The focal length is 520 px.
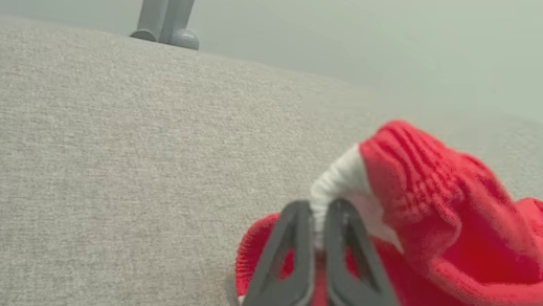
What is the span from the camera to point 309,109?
382 mm

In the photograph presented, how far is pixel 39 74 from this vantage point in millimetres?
294

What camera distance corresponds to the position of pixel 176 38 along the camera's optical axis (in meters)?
0.736

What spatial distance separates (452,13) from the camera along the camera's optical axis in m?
0.859

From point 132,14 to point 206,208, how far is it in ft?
1.675

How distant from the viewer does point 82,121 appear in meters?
0.268

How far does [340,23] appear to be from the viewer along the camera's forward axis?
2.644ft

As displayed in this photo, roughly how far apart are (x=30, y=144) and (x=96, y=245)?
67 mm

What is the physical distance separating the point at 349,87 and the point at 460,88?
588 millimetres

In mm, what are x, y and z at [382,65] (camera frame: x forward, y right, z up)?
(883, 192, 149)

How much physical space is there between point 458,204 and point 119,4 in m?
0.643

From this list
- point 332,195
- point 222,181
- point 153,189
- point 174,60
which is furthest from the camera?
point 174,60

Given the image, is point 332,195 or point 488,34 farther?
point 488,34

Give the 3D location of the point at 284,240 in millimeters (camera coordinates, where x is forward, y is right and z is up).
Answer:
(92, 2, -16)

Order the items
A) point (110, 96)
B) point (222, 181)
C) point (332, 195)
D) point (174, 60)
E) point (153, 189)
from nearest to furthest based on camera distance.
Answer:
1. point (332, 195)
2. point (153, 189)
3. point (222, 181)
4. point (110, 96)
5. point (174, 60)

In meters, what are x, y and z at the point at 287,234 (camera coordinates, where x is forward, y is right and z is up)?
(0.094, 0.003, -0.015)

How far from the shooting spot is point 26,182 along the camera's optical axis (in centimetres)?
22.1

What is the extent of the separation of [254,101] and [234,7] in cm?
41.7

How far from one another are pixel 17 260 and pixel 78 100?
11.8cm

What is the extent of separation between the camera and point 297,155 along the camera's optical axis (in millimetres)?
315

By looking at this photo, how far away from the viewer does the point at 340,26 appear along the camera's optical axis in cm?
81.1

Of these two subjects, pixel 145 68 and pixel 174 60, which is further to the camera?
pixel 174 60

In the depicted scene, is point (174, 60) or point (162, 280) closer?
point (162, 280)
